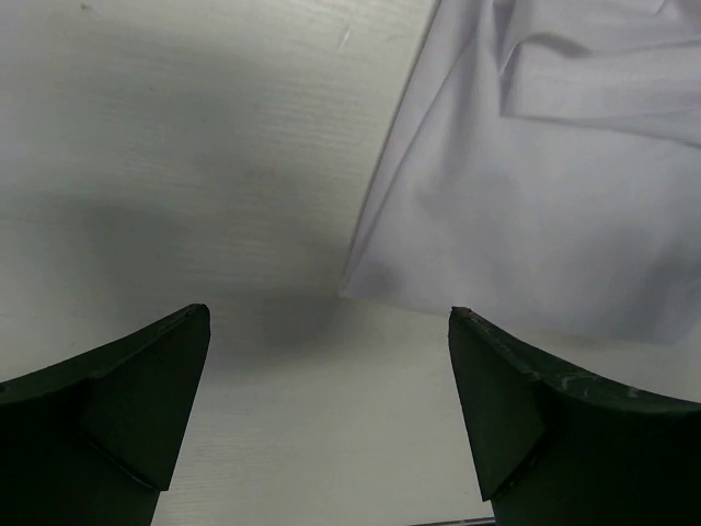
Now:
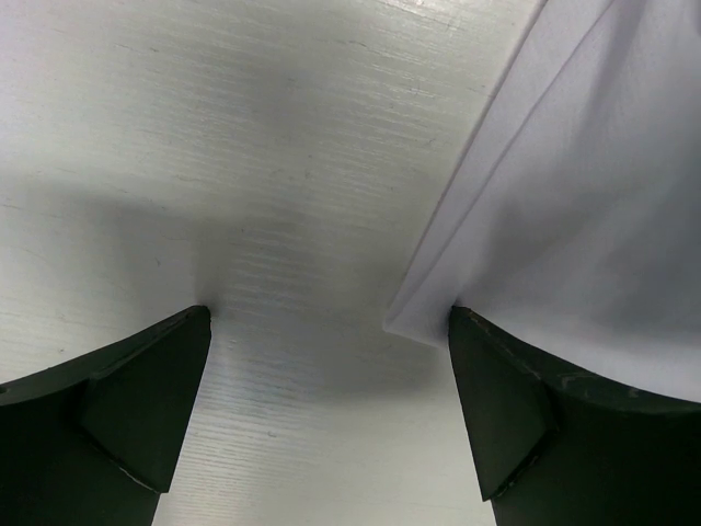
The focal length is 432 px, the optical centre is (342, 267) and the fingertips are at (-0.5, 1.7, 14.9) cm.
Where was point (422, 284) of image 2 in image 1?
[363, 256]
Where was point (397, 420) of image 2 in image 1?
[358, 373]
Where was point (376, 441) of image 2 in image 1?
[344, 394]
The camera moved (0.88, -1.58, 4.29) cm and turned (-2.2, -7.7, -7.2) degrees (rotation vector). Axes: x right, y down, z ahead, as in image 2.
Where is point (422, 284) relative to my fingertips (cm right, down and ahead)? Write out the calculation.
In image 1: (363, 256)
Lens distortion: small
With the camera's turn undone = (363, 256) rotated by (2.2, 7.7, 7.2) degrees = (424, 246)
Disparity in y = 246 - 284 = -38 px
Pixels from centre = 246 - 267 = -21 px
Depth = (focal length * move down - pixels from centre * move ahead) / disparity = (432 * (-1.58) - (-21) * 4.29) / (-38) = (-682.56 - (-90.09)) / (-38) = -592.47 / (-38) = 15.6 cm
Right of the camera = (x - centre x) * depth / focal length = (422 - 342) * 15.6 / 432 = 2.9 cm
Down from the camera = (y - centre y) * depth / focal length = (284 - 267) * 15.6 / 432 = 0.6 cm
Offset = (right, down, depth) - fingertips = (2.9, 0.6, 15.6) - (-0.5, 1.7, 14.9) = (3.4, -1.1, 0.7) cm
Between the fingers? maybe
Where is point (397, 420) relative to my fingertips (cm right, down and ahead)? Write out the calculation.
In image 1: (358, 373)
Lens distortion: small
With the camera's turn undone = (358, 373) rotated by (2.2, 7.7, 7.2) degrees = (404, 362)
Disparity in y = 362 - 420 = -58 px
Pixels from centre = 362 - 267 = 95 px
Depth = (focal length * move down - pixels from centre * move ahead) / disparity = (432 * (-1.58) - 95 * 4.29) / (-58) = (-682.56 - 407.55) / (-58) = -1090.11 / (-58) = 18.8 cm
Right of the camera = (x - centre x) * depth / focal length = (397 - 342) * 18.8 / 432 = 2.4 cm
Down from the camera = (y - centre y) * depth / focal length = (420 - 267) * 18.8 / 432 = 6.7 cm
Offset = (right, down, depth) - fingertips = (2.4, 6.7, 18.8) - (-0.5, 1.7, 14.9) = (2.9, 5.0, 3.9) cm
Between the fingers? no
